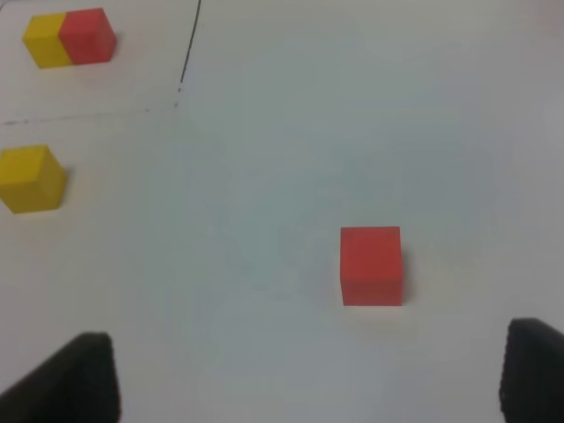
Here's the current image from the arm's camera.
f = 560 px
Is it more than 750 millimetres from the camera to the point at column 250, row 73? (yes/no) no
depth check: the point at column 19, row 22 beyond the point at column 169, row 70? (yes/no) yes
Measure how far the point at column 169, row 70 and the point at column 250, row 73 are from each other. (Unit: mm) about 86 millimetres
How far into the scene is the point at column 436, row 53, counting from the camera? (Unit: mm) about 547 millimetres
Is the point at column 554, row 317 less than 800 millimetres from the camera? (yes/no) yes
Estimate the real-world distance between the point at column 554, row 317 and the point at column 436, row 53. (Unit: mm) about 286 millimetres
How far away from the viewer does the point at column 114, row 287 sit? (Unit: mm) about 423 millimetres
